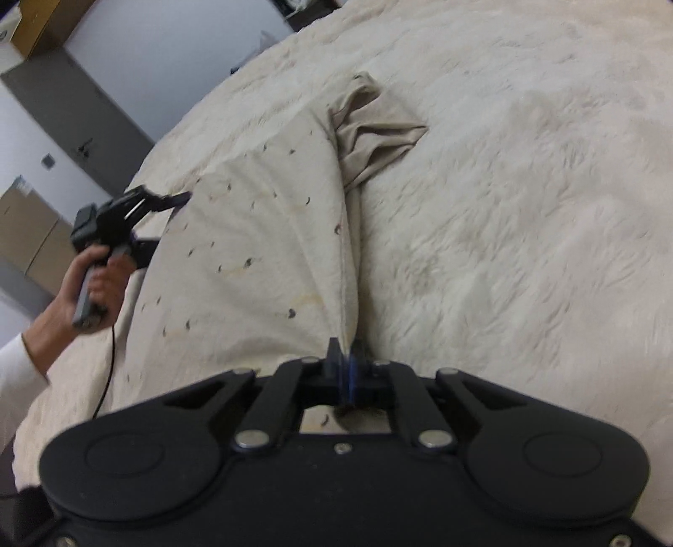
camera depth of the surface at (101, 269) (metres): 0.29
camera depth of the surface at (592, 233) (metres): 0.13
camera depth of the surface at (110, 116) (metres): 1.85
